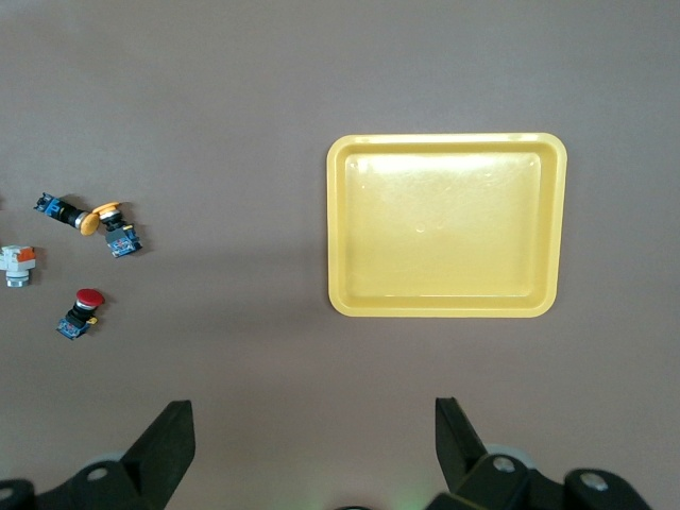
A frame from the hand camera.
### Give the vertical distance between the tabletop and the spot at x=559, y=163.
approx. 24 millimeters

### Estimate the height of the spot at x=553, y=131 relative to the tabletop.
approx. 0 millimeters

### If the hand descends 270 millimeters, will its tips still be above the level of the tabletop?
yes

